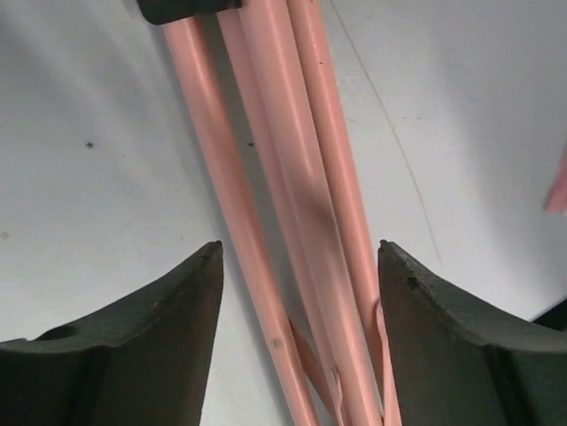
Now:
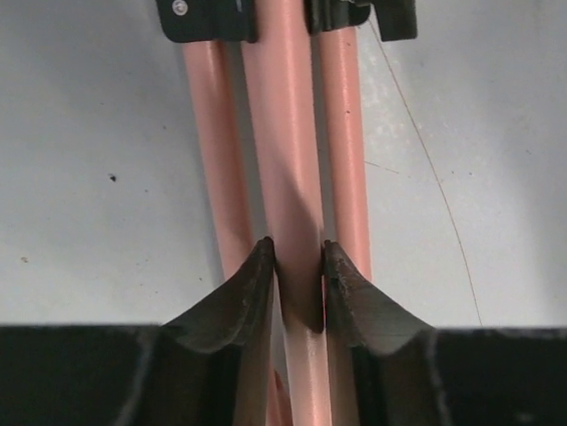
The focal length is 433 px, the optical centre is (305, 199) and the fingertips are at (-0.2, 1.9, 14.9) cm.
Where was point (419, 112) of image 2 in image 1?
[370, 64]
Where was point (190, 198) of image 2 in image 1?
[167, 159]
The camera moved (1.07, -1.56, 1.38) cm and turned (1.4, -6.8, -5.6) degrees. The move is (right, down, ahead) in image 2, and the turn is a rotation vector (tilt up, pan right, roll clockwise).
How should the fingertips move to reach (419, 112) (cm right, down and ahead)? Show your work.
In image 1: (370, 64)
Lens distortion: small
With the camera's turn undone = (370, 64) rotated by (-1.4, 6.8, 5.6) degrees = (436, 82)
Parallax in y = 82 - 112 = -30 px
Pixels from centre = 82 - 199 = -117 px
Depth = (focal length · move down - pixels from centre · move ahead) / parallax = (433 · (-1.56) - (-117) · 1.38) / (-30) = (-675.48 - (-161.46)) / (-30) = -514.02 / (-30) = 17.1 cm
Right of the camera = (x - centre x) · depth / focal length = (419 - 305) · 17.1 / 433 = 4.5 cm
Down from the camera = (y - centre y) · depth / focal length = (112 - 199) · 17.1 / 433 = -3.4 cm
Offset = (right, down, depth) - fingertips = (4.5, -3.4, 17.1) - (-0.2, 1.9, 14.9) = (4.7, -5.3, 2.2) cm
Is that point where the fingertips would close? no
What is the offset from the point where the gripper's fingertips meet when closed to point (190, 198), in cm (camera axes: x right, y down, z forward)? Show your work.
In image 1: (167, 159)
Lens distortion: small
With the camera's turn undone = (167, 159) rotated by (-1.4, 6.8, 5.6) degrees = (226, 160)
Parallax in y = 160 - 198 = -38 px
Pixels from centre = 160 - 199 = -39 px
Depth = (focal length · move down - pixels from centre · move ahead) / parallax = (433 · (-1.56) - (-39) · 1.38) / (-38) = (-675.48 - (-53.82)) / (-38) = -621.66 / (-38) = 16.4 cm
Right of the camera = (x - centre x) · depth / focal length = (190 - 305) · 16.4 / 433 = -4.4 cm
Down from the camera = (y - centre y) · depth / focal length = (198 - 199) · 16.4 / 433 = 0.0 cm
Offset = (right, down, depth) - fingertips = (-4.4, 0.0, 16.4) - (-0.2, 1.9, 14.9) = (-4.2, -1.9, 1.5) cm
Is that point where the fingertips would close? no
